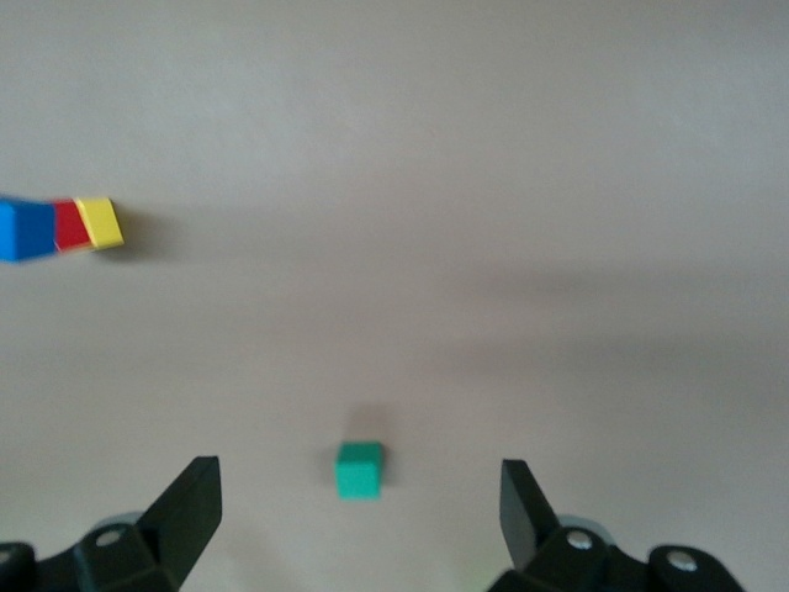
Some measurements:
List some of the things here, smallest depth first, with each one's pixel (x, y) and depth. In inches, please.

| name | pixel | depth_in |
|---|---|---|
| blue cube | [27, 230] | 16.3 |
| red cube | [72, 233] | 18.7 |
| yellow cube | [98, 215] | 20.2 |
| teal cube | [358, 464] | 21.9 |

